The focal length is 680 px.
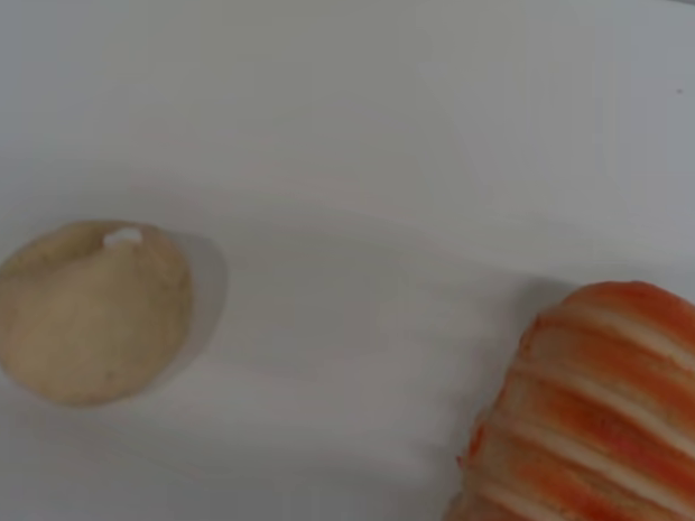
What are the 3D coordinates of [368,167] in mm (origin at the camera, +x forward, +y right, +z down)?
(265, 8, -36)

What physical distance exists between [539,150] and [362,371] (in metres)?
0.113

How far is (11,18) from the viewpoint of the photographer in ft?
0.976

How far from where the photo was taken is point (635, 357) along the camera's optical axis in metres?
0.180

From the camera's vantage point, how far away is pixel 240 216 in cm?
25.7

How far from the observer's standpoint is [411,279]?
0.807ft

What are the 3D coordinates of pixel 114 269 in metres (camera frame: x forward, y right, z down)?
(0.203, -0.069, 0.003)

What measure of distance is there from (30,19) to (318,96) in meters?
0.132

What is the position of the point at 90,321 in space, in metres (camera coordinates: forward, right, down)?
(0.199, -0.075, 0.018)

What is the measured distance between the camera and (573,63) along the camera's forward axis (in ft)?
0.934

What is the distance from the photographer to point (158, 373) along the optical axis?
0.723 ft

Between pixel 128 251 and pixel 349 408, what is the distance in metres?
0.087

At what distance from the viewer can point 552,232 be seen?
0.830ft

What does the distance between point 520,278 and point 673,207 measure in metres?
0.066

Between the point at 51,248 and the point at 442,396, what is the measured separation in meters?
0.135

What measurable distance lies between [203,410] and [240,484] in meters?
0.027

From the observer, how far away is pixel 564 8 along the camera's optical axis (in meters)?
0.297

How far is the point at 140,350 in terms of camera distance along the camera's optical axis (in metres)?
0.208
